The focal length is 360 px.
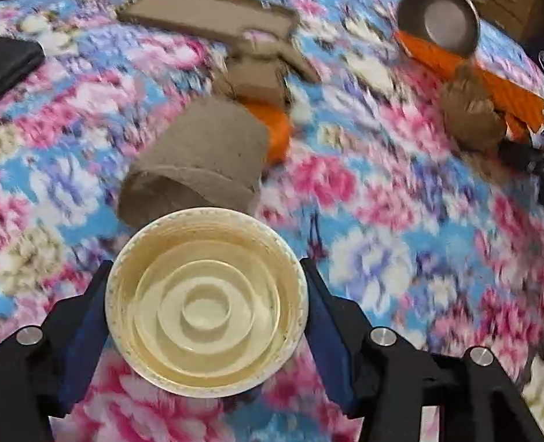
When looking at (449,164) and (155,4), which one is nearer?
(449,164)

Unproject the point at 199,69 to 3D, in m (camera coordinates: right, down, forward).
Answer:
(-0.046, -0.099, 0.217)

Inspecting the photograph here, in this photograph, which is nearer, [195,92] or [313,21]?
[195,92]

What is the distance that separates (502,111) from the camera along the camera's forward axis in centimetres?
18.7

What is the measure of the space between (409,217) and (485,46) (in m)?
0.30

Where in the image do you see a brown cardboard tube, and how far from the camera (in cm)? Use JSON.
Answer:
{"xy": [199, 164], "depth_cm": 12.7}

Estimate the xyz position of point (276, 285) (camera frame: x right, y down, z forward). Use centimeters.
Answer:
(0.2, 2.0, 11.2)

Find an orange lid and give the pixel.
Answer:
(278,132)

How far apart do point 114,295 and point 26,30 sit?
0.921 ft

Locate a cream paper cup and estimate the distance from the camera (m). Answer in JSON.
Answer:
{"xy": [206, 309], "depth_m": 0.106}

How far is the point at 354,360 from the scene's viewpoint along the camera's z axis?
0.249ft

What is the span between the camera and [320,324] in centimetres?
9.5

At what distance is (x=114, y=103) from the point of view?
18.7cm

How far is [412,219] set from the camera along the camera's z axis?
0.17 m

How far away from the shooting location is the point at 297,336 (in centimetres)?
9.7

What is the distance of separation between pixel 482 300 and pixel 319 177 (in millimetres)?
103

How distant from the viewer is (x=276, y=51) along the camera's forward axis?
0.572ft

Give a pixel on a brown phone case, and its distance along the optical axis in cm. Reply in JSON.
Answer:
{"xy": [211, 11], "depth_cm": 26.0}

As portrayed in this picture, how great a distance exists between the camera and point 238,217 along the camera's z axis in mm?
112

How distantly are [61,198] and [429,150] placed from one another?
0.679 ft

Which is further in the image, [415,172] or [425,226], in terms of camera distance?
[415,172]
